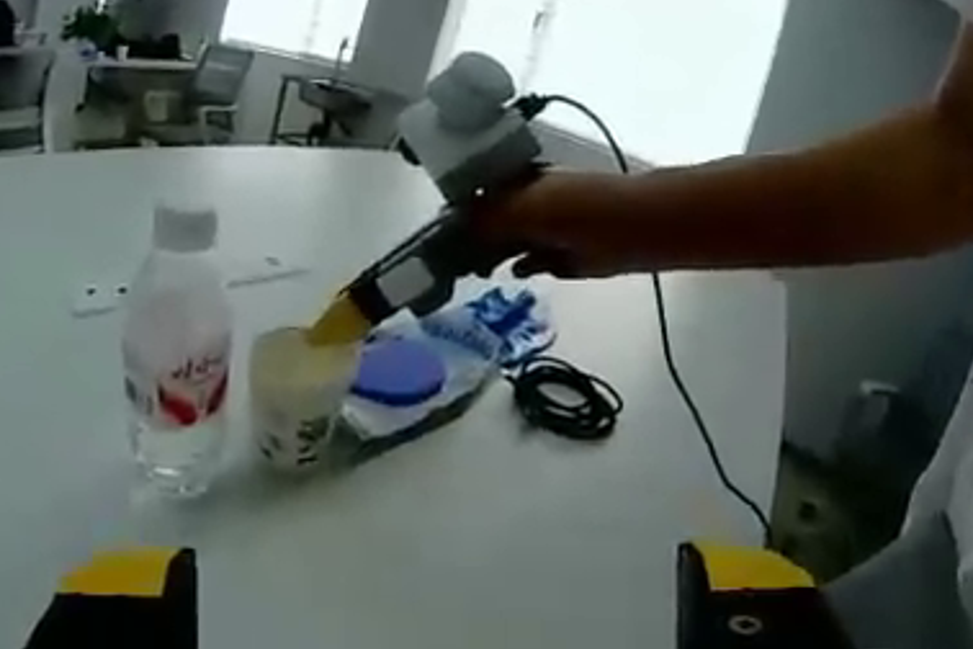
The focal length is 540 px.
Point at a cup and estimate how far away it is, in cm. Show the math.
Location: (299, 382)
Edge pixels: (251, 387), (338, 411)
Apparent size = sqrt((338 - 251)^2 + (411 - 387)^2) = 90 px
Actual size: about 5.4 cm
Depth = focal length * actual size / apparent size = 540 * 5.4 / 90 = 32.4 cm
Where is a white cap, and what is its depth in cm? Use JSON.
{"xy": [184, 230], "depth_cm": 22.8}
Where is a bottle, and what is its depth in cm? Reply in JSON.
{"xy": [178, 320], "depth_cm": 24.0}
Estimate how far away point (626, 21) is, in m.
2.246
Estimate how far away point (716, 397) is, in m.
0.631
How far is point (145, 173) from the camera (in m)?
0.808
